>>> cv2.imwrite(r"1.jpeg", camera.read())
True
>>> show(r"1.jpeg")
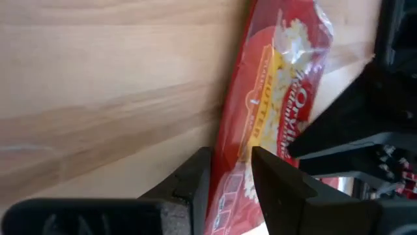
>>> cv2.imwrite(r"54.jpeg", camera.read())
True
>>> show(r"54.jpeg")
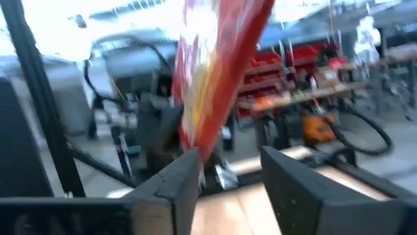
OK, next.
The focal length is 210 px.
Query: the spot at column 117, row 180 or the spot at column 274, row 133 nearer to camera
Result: the spot at column 117, row 180
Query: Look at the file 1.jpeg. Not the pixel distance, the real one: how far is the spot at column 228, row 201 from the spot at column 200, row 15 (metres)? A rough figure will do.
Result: 0.09 metres
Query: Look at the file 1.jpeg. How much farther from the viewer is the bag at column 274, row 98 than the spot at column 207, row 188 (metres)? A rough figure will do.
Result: 0.03 metres
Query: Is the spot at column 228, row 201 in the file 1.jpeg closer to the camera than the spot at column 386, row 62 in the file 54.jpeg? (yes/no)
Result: yes
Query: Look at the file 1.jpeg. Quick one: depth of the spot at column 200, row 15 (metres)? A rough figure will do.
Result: 0.08 metres
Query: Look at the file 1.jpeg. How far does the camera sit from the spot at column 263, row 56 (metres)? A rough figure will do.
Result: 0.11 metres
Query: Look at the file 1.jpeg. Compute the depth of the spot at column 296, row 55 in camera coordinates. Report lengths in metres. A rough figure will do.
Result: 0.13 metres
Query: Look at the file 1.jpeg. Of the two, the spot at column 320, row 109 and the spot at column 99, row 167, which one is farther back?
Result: the spot at column 320, row 109
